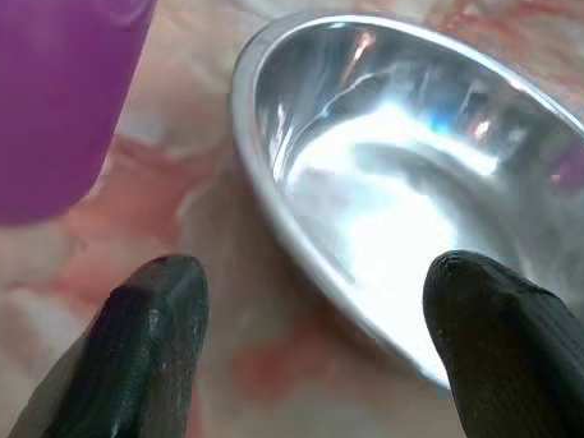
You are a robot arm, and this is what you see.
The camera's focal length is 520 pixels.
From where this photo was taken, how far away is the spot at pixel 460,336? approx. 0.087m
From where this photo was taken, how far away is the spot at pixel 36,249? approx. 0.151m
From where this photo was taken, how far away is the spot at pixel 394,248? approx. 0.203m
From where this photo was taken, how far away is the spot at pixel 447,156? approx. 0.240m
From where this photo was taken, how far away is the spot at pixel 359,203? approx. 0.208m
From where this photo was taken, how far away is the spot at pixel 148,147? approx. 0.188m
